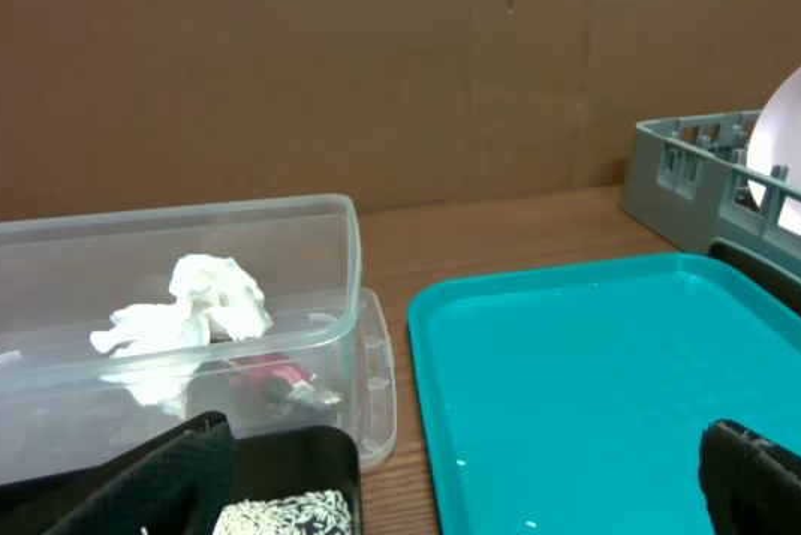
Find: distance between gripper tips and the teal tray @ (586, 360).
283 mm
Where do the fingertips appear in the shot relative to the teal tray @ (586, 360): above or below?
below
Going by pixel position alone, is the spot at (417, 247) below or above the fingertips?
above
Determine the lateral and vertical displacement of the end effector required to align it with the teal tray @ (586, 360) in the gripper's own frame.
86 mm to the right, then 150 mm down
